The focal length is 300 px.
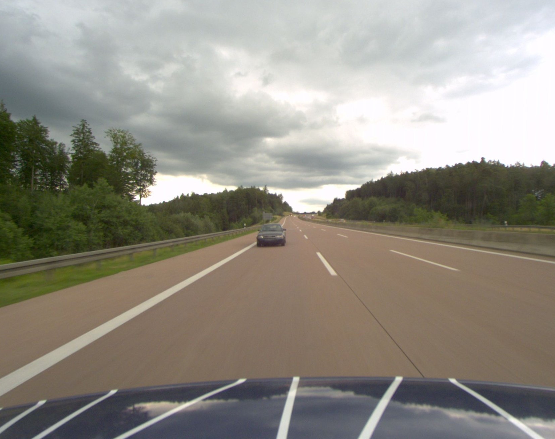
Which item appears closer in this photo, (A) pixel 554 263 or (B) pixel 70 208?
(A) pixel 554 263

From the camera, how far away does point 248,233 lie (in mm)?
37635

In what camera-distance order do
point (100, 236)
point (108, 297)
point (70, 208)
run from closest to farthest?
point (108, 297), point (70, 208), point (100, 236)

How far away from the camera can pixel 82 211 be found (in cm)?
5315

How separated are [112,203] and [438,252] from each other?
57.2 m

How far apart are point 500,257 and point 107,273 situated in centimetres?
1436

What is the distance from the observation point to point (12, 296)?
738 cm

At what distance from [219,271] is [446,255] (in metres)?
9.43

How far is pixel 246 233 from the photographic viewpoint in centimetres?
3715

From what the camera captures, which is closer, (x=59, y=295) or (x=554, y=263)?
(x=59, y=295)

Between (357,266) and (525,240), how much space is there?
24.2 ft

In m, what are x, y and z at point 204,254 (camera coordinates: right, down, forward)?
(-3.67, 1.82, 15.93)

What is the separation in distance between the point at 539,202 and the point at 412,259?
76408 mm

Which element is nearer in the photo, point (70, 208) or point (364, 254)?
point (364, 254)

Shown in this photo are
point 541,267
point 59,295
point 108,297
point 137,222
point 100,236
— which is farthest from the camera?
point 137,222

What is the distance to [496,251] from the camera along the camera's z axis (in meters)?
13.2

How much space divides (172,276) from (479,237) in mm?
14548

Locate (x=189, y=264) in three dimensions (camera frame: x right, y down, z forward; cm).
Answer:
(-347, 181, 1246)

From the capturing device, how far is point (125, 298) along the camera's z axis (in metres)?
7.18

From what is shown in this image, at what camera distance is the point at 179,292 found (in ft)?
24.7

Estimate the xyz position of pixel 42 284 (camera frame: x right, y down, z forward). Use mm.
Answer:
(-7014, 1953, 9638)

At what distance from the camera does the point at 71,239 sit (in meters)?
45.5

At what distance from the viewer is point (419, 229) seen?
2227 centimetres
